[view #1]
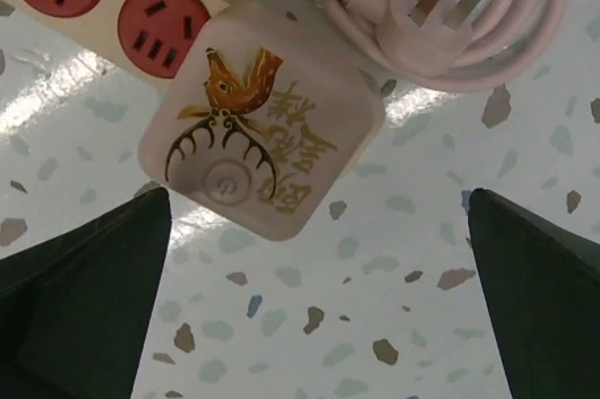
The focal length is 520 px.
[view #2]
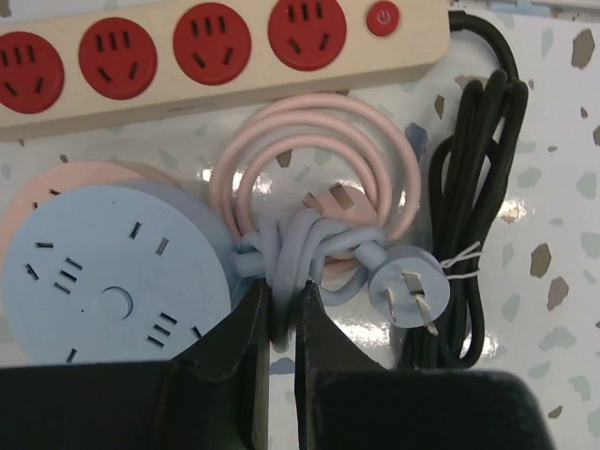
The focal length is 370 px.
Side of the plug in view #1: right.
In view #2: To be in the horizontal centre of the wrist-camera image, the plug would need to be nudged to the left.
